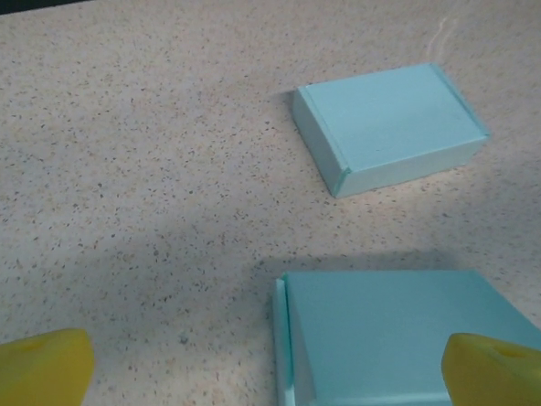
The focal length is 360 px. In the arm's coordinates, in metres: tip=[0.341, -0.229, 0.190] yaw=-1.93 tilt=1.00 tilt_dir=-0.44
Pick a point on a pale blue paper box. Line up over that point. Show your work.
Pale blue paper box: pixel (360, 336)
Spot straight below the gripper: (238, 394)
Gap right in the image ≈ 0.062 m
Gap up in the image ≈ 0.024 m
Image right, in the arm's axes = (cos(yaw), sin(yaw)) = (cos(-1.93), sin(-1.93)) = (-0.352, -0.936)
Image up, in the arm's axes = (-sin(yaw), cos(yaw)) = (0.936, -0.352)
Move = gap right × image right + gap up × image up = 0.062 × (-0.352, -0.936) + 0.024 × (0.936, -0.352) = (0.001, -0.066) m
Goal = tip + move = (0.341, -0.229) + (0.001, -0.066) = (0.342, -0.295) m
Distance to move = √(0.001² + (-0.066)²) = 0.066 m
Already lined up (within 0.02 m)? 0.066 ≥ 0.02, so no
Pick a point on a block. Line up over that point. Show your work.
Block: pixel (391, 127)
Spot straight below the gripper: (238, 394)
Gap right in the image ≈ 0.125 m
Gap up in the image ≈ 0.213 m
Image right, in the arm's axes = (cos(yaw), sin(yaw)) = (cos(-1.93), sin(-1.93)) = (-0.352, -0.936)
Image up, in the arm's axes = (-sin(yaw), cos(yaw)) = (0.936, -0.352)
Move = gap right × image right + gap up × image up = 0.125 × (-0.352, -0.936) + 0.213 × (0.936, -0.352) = (0.155, -0.192) m
Goal = tip + move = (0.341, -0.229) + (0.155, -0.192) = (0.496, -0.421) m
Distance to move = √(0.155² + (-0.192)²) = 0.247 m
Already lined up (within 0.02 m)? 0.247 ≥ 0.02, so no
